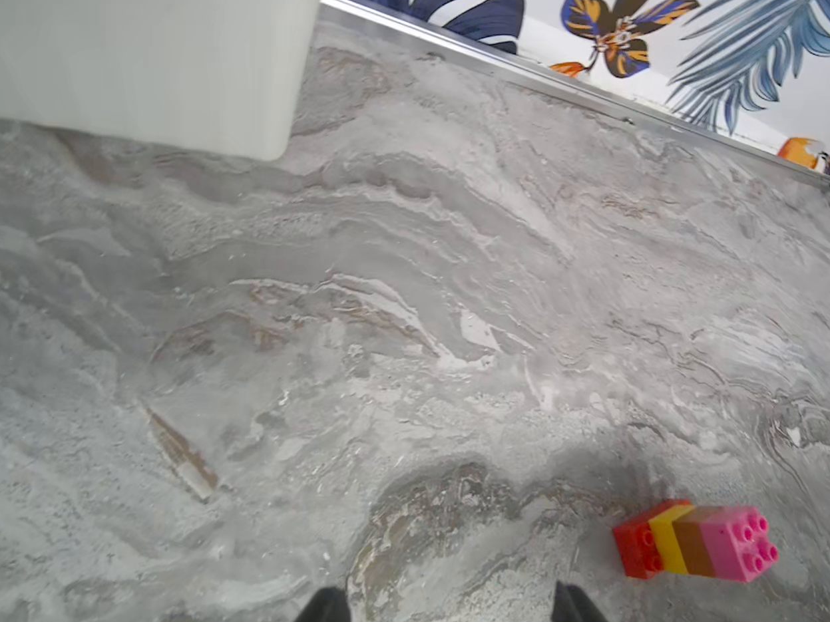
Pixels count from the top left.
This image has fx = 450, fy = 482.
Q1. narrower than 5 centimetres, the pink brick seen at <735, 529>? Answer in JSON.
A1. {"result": true}

